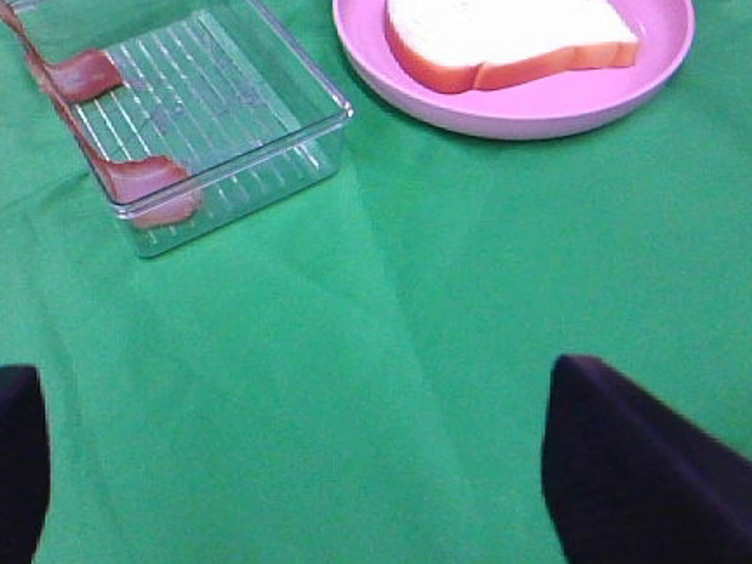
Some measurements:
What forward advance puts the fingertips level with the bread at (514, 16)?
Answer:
Around 41.6 centimetres
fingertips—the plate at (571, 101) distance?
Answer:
Around 41.8 centimetres
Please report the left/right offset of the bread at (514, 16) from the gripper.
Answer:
Right by 13.9 centimetres
